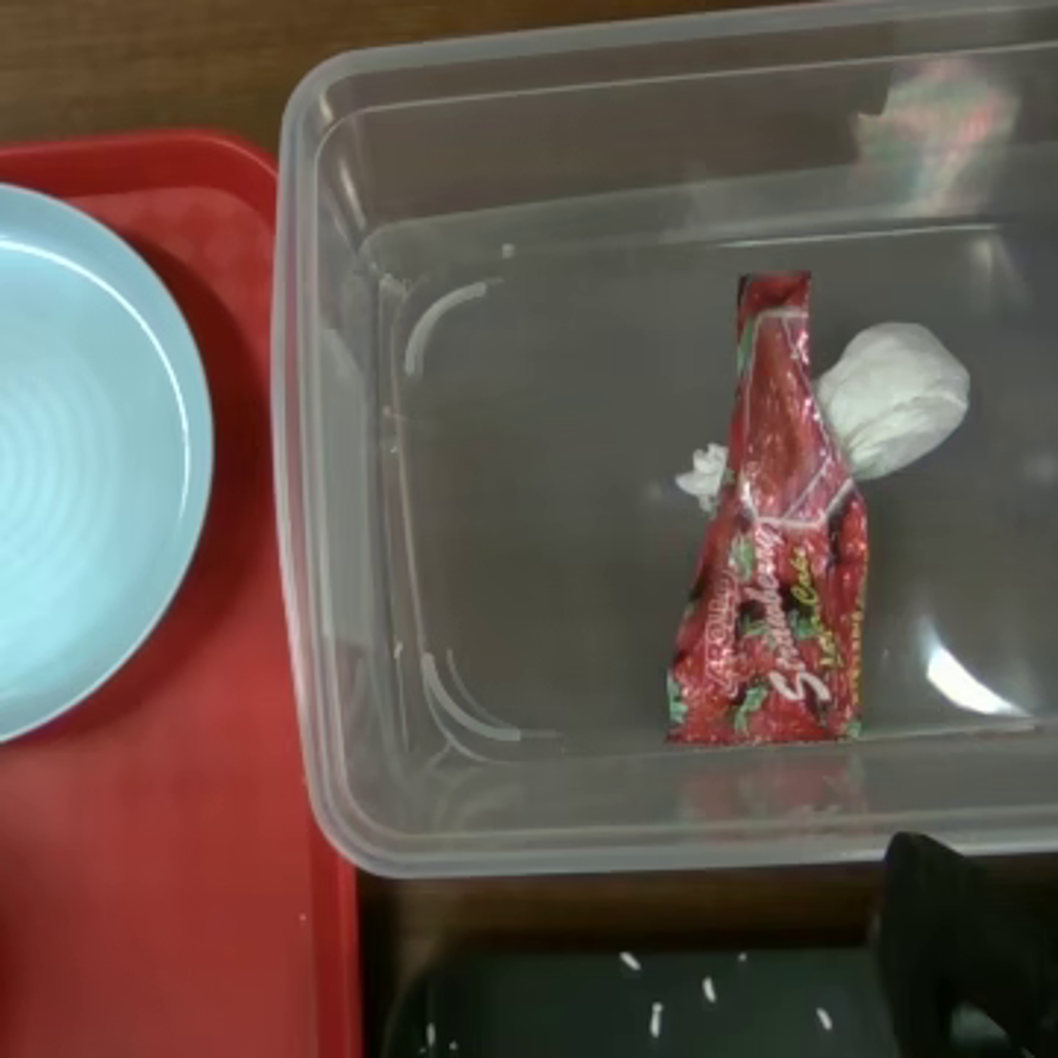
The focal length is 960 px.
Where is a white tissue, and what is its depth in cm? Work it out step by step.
Location: (897, 383)
Opposite edges: (862, 332), (926, 451)
Span in pixels = √((926 - 862)² + (451 - 332)²) = 135 px
True span ≈ 3.9 cm
Distance from the camera = focal length · true span / span in pixels = 960 · 3.9 / 135 = 27.7 cm
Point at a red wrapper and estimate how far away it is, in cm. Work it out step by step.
Location: (765, 665)
Opposite edges: (762, 742), (782, 275)
Span in pixels = √((782 - 762)² + (742 - 275)²) = 467 px
True span ≈ 13.2 cm
Distance from the camera = focal length · true span / span in pixels = 960 · 13.2 / 467 = 27.1 cm
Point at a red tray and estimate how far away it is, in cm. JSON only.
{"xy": [160, 880], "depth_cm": 29.4}
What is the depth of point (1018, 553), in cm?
29.3
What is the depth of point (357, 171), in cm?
24.7
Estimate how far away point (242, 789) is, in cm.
29.6
